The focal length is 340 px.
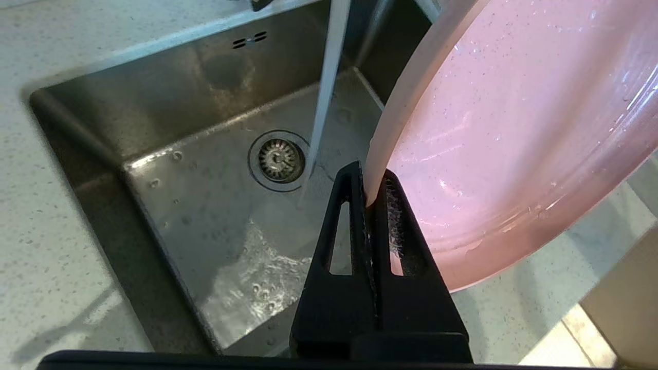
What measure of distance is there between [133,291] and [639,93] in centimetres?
40.3

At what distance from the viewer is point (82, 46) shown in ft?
1.187

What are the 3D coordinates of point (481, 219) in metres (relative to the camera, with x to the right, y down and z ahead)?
(0.088, 0.017, 0.193)

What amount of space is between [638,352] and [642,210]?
1.128 m

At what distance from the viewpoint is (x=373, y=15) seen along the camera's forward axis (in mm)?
537

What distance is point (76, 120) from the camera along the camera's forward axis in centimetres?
38.8

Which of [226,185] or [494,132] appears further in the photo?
[226,185]

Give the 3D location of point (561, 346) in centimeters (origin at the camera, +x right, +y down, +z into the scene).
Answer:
(89.7, 60.9, 127.5)

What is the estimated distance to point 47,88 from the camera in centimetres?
34.0

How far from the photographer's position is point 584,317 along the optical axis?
133.5 cm

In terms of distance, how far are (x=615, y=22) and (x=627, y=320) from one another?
4.903 feet

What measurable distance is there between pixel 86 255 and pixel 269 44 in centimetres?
34.5

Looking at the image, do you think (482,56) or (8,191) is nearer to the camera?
(482,56)

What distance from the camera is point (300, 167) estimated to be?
57.3 cm

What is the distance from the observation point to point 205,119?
529 millimetres

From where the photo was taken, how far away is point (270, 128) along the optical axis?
582mm

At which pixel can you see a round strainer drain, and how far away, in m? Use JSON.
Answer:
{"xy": [277, 160], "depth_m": 0.565}

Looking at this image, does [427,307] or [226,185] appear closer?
[427,307]
